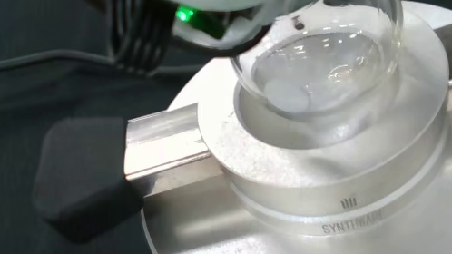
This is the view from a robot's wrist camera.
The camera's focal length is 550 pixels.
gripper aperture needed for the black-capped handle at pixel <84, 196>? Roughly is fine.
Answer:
Around 0.03 m, I'd say.
